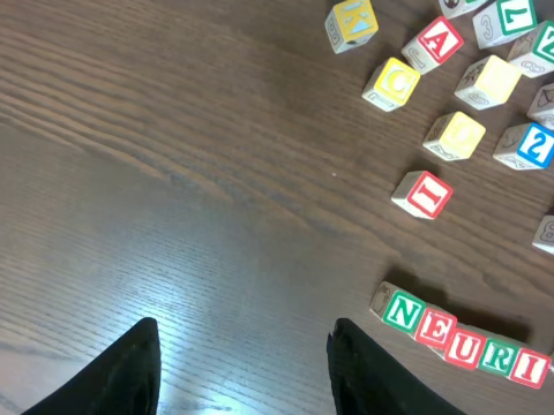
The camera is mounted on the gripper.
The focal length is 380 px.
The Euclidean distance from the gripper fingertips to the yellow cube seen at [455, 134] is 29.0 centimeters.
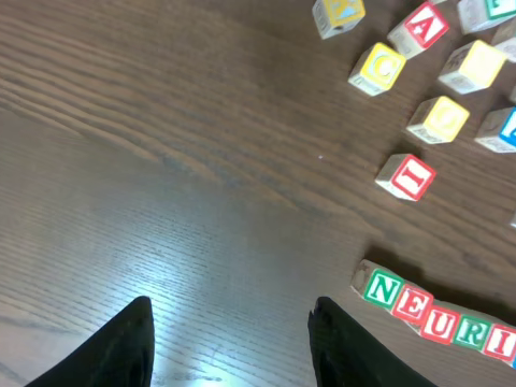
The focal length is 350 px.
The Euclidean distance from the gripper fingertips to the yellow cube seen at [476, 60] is 31.9 centimeters.
